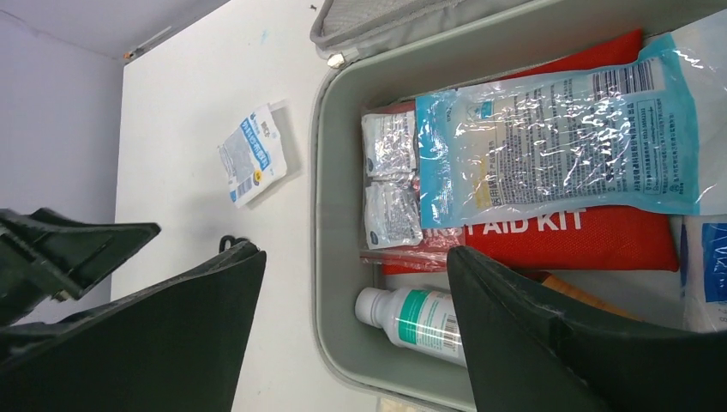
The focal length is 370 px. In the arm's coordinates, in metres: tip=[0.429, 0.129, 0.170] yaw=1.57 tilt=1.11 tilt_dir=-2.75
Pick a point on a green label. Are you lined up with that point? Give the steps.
Green label: pixel (411, 318)
Where the gripper would land, going straight down: (487, 246)
Offset right in the image ≈ -0.037 m
Offset up in the image ≈ -0.049 m
Image right, in the arm's axes = (cos(yaw), sin(yaw)) = (cos(1.57), sin(1.57)) = (0.001, 1.000)
Image up, in the arm's axes = (-sin(yaw), cos(yaw)) = (-1.000, 0.001)
Move = offset right × image right + offset up × image up = -0.037 × (0.001, 1.000) + (-0.049) × (-1.000, 0.001) = (0.049, -0.037) m
New position = tip + move = (0.429, 0.129) + (0.049, -0.037) = (0.478, 0.092) m
Length of the move = √(0.049² + (-0.037)²) = 0.061 m
Lined up (within 0.02 m)? 0.061 ≥ 0.02, so no
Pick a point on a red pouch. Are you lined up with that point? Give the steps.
Red pouch: pixel (582, 237)
Where the gripper would land, going straight down: (487, 246)
Offset right in the image ≈ 0.065 m
Offset up in the image ≈ 0.006 m
Image right, in the arm's axes = (cos(yaw), sin(yaw)) = (cos(1.57), sin(1.57)) = (0.001, 1.000)
Image up, in the arm's axes = (-sin(yaw), cos(yaw)) = (-1.000, 0.001)
Move = offset right × image right + offset up × image up = 0.065 × (0.001, 1.000) + 0.006 × (-1.000, 0.001) = (-0.006, 0.065) m
New position = tip + move = (0.429, 0.129) + (-0.006, 0.065) = (0.423, 0.194) m
Length of the move = √((-0.006)² + 0.065²) = 0.065 m
Lined up (within 0.02 m)? 0.065 ≥ 0.02, so no
